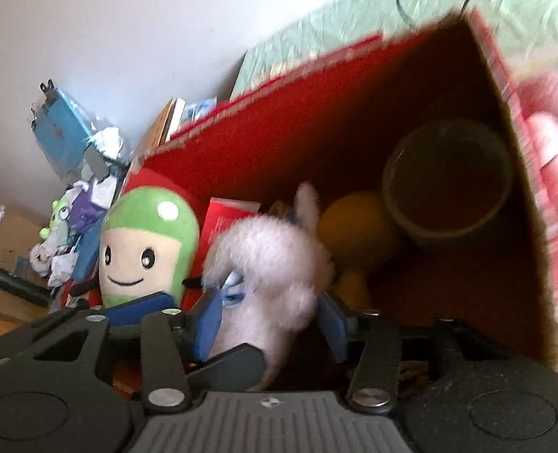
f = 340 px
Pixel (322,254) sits 20.8 cm from the camera.
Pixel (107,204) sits 74.8 cm from the camera.
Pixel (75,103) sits 74.8 cm from the camera.
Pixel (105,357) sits 7.4 cm from the camera.
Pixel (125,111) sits 77.8 cm from the camera.
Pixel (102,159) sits 68.9 cm from the camera.
